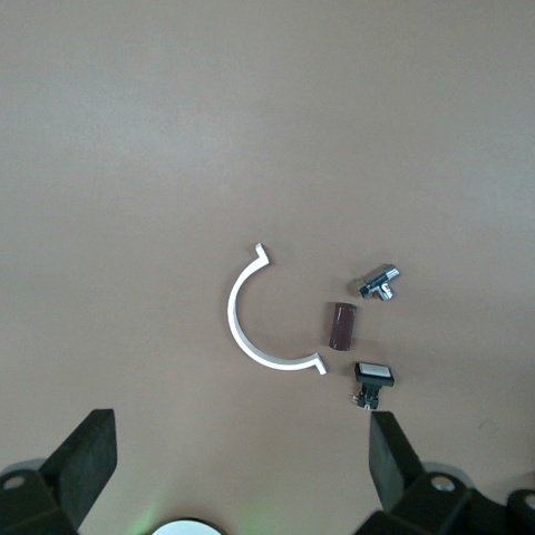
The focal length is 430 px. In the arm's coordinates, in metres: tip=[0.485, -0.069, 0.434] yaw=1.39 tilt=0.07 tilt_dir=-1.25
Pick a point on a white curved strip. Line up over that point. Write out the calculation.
White curved strip: at (264, 359)
Going straight down, the gripper lands at: (281, 278)
Error right in the picture ≈ -0.025 m
Error up in the picture ≈ -0.111 m
Picture right, in the arm's axes = (cos(yaw), sin(yaw)) = (cos(1.39), sin(1.39)) = (0.180, 0.984)
Picture up, in the arm's axes = (-sin(yaw), cos(yaw)) = (-0.984, 0.180)
Move = error right × picture right + error up × picture up = -0.025 × (0.180, 0.984) + (-0.111) × (-0.984, 0.180) = (0.105, -0.045) m
New position = tip + move = (0.485, -0.069) + (0.105, -0.045) = (0.590, -0.114) m
Length of the move = √(0.105² + (-0.045)²) = 0.114 m
Lined up before moving (within 0.02 m)? 0.114 ≥ 0.02, so no
